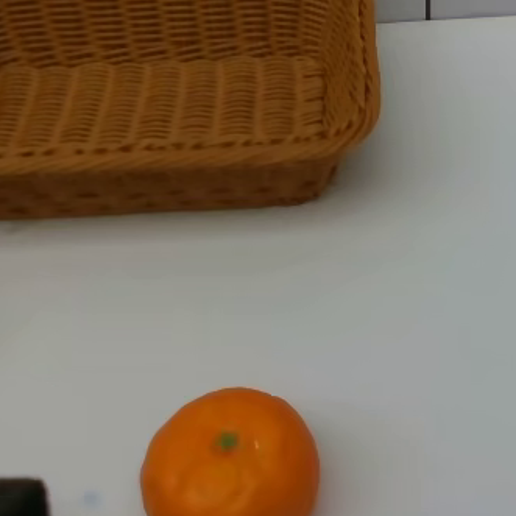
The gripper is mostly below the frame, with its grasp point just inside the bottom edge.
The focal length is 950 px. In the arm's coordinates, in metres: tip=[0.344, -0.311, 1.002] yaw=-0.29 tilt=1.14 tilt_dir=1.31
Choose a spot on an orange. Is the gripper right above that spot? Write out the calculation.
Orange: pixel (229, 476)
Where the gripper would land: below the picture
Offset right in the picture ≈ -0.062 m
Offset up in the picture ≈ 0.134 m
Picture right, in the arm's axes = (cos(yaw), sin(yaw)) = (cos(-0.29), sin(-0.29)) = (0.958, -0.286)
Picture up, in the arm's axes = (-sin(yaw), cos(yaw)) = (0.286, 0.958)
Move = offset right × picture right + offset up × picture up = -0.062 × (0.958, -0.286) + 0.134 × (0.286, 0.958) = (-0.021, 0.146) m
New position = tip + move = (0.344, -0.311) + (-0.021, 0.146) = (0.323, -0.165) m
Length of the move = √((-0.021)² + 0.146²) = 0.148 m
Lined up (within 0.02 m)? 0.148 ≥ 0.02, so no
